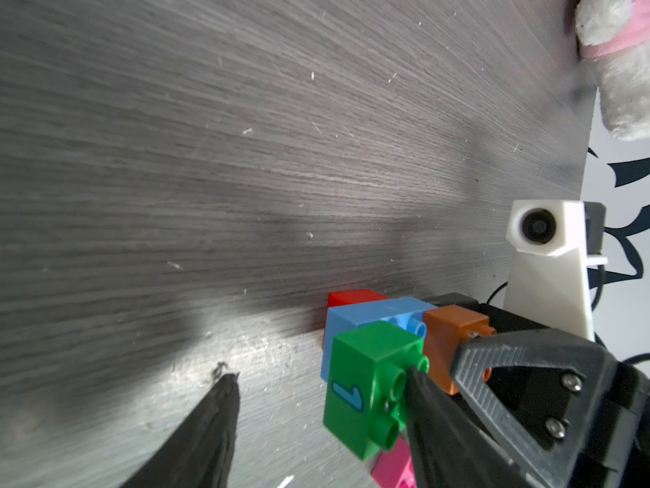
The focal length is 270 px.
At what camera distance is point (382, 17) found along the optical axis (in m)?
0.142

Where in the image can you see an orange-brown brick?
(448,338)

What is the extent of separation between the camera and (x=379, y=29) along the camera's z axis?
14.1 cm

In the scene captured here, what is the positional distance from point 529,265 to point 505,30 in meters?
0.191

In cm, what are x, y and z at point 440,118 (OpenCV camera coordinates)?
(7.9, -8.1, 18.7)

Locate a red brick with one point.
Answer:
(353, 297)

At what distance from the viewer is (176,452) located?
0.062m

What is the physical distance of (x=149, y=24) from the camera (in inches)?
3.28

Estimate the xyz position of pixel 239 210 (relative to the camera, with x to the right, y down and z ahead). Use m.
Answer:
(-0.035, -0.013, 0.111)

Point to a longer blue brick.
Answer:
(378, 314)

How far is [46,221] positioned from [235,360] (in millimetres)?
80

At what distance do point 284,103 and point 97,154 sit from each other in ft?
0.229

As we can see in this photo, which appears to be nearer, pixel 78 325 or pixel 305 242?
pixel 78 325

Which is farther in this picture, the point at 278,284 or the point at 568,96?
the point at 568,96

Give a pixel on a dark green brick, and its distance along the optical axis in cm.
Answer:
(368, 380), 8.3 cm

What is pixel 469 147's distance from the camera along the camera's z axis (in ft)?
0.707

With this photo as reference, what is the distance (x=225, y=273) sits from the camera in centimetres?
11.1

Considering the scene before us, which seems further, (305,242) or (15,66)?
(305,242)

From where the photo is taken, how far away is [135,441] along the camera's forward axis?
99 mm

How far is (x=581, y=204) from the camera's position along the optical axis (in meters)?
0.150
